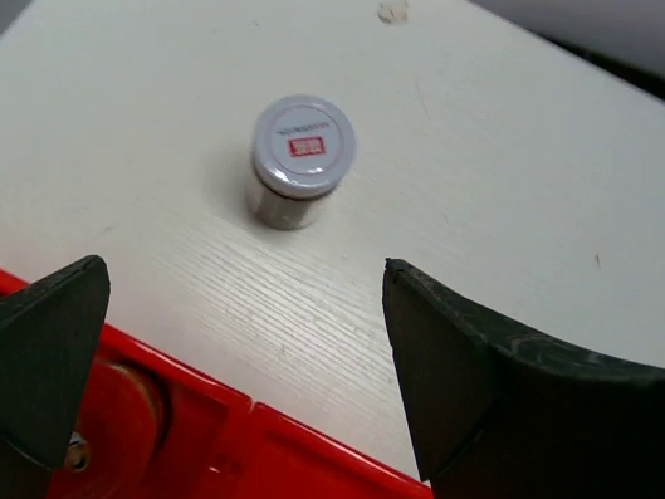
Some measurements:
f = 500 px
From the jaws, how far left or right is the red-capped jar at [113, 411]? Left: 6 centimeters
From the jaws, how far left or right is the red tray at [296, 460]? Right: 3 centimeters
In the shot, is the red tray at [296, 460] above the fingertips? No
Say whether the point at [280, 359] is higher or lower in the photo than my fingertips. Lower
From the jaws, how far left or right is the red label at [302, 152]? Right: 3 centimeters
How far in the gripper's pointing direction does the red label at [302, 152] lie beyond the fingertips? About 13 centimeters
